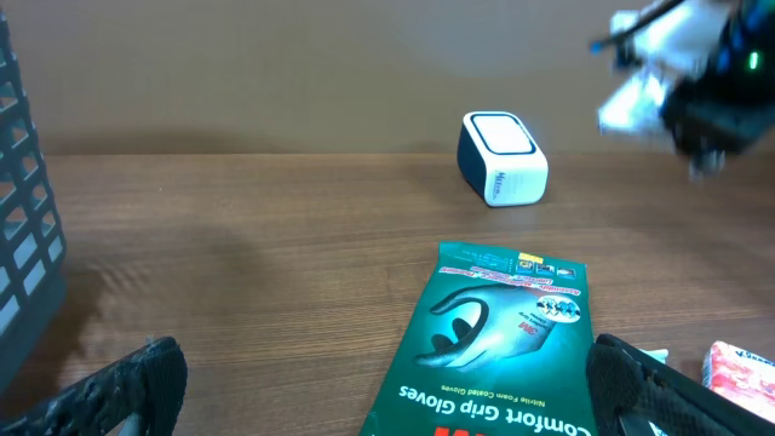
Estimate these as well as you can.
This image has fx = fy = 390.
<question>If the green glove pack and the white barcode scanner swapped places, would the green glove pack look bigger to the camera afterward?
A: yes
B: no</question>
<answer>B</answer>
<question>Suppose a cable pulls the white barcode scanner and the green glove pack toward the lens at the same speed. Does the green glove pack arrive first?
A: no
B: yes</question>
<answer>B</answer>
